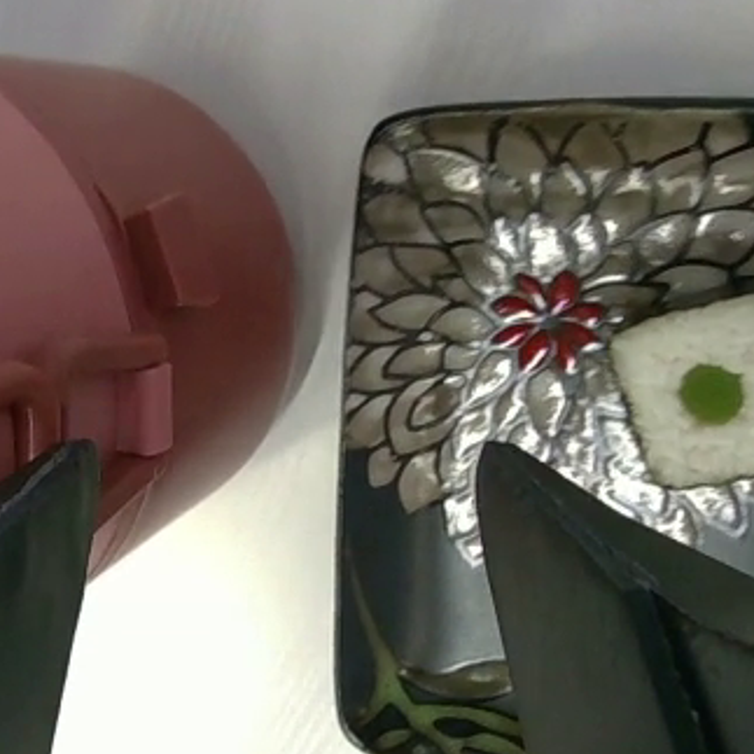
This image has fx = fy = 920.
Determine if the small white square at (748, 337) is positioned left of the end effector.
no
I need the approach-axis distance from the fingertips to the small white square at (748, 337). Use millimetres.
I'd say 48 millimetres.
